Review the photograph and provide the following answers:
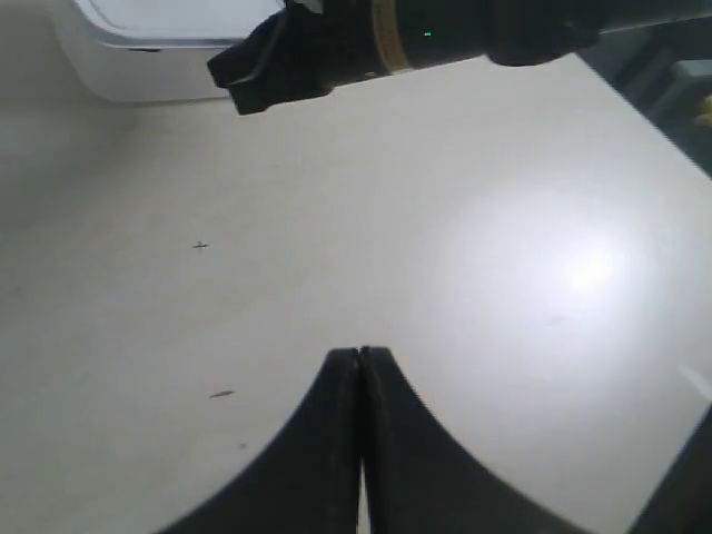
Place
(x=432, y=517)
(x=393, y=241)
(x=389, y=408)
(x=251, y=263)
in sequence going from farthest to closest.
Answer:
(x=393, y=241)
(x=251, y=263)
(x=389, y=408)
(x=432, y=517)

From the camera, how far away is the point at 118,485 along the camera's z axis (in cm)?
26.7

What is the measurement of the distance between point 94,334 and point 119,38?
0.616 ft

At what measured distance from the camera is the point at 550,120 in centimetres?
69.9

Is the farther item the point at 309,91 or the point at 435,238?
the point at 435,238

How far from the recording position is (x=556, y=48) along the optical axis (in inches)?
9.59

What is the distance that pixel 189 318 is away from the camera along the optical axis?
1.101 ft

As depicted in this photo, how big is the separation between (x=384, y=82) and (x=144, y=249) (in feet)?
1.140

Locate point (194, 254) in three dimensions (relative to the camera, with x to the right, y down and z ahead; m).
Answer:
(-0.106, 0.008, 0.366)

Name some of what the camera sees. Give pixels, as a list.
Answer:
- container (146, 50)

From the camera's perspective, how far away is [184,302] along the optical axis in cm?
34.1

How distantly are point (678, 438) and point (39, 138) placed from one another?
522mm

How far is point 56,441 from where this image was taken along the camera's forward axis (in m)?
0.268

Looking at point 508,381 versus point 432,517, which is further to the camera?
point 508,381

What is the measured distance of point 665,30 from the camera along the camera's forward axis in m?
1.749

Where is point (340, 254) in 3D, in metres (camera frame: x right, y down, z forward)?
(-0.010, 0.009, 0.419)

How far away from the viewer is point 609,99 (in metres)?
0.816

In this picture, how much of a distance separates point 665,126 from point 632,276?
0.778 meters
